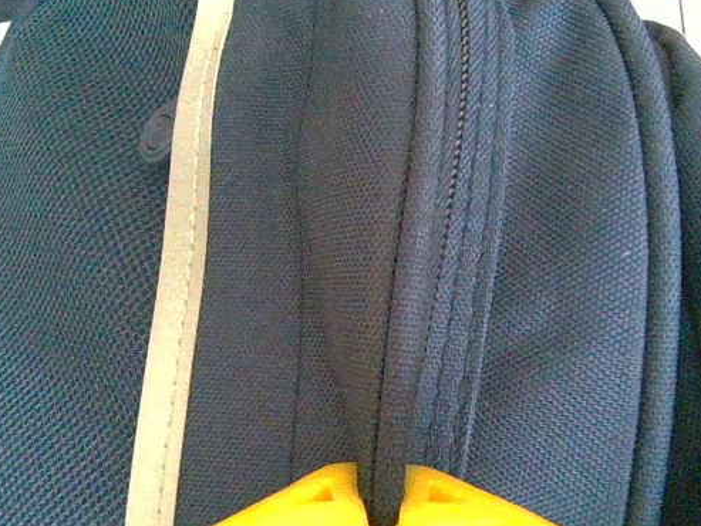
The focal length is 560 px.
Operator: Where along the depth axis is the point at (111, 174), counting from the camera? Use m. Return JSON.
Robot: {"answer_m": 0.125}
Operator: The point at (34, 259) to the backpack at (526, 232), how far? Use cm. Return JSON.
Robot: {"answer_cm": 10.5}
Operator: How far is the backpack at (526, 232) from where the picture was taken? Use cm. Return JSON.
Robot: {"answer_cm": 11.3}
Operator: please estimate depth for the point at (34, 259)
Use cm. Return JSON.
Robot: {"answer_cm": 12.4}
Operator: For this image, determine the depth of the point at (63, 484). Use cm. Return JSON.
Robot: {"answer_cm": 11.2}
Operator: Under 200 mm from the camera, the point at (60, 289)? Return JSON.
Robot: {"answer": true}
